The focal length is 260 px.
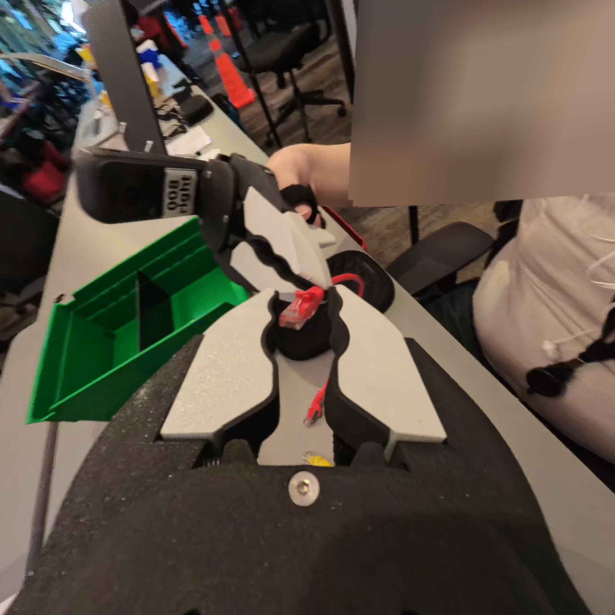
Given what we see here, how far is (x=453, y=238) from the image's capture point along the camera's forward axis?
0.50 metres

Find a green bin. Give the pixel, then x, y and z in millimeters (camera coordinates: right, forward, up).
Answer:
(110, 332), at (-370, 483, -48)

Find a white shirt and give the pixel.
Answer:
[532,299]

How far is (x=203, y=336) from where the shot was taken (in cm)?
9.3

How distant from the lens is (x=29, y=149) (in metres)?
3.37

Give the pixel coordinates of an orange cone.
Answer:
(229,73)

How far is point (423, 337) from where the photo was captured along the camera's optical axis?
1.030ft

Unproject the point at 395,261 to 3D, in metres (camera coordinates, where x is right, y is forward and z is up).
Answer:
(0.175, 0.514, 0.092)

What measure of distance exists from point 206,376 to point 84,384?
0.45 metres

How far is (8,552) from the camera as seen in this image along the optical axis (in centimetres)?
34.3

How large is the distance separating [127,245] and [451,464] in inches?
34.91

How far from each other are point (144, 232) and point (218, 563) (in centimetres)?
86.7

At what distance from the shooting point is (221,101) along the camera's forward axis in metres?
2.21

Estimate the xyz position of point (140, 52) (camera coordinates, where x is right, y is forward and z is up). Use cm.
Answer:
(-114.2, 176.7, 174.9)

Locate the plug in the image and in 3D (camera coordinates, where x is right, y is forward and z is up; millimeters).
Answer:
(298, 309), at (-5, 139, -1)

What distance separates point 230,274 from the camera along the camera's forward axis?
0.22 metres

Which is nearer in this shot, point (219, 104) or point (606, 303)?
point (606, 303)

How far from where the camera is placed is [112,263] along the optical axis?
0.70 metres

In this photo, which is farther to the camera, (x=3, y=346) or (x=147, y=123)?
(x=3, y=346)

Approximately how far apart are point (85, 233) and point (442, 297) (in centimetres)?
108.6

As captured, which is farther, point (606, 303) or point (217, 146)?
point (217, 146)
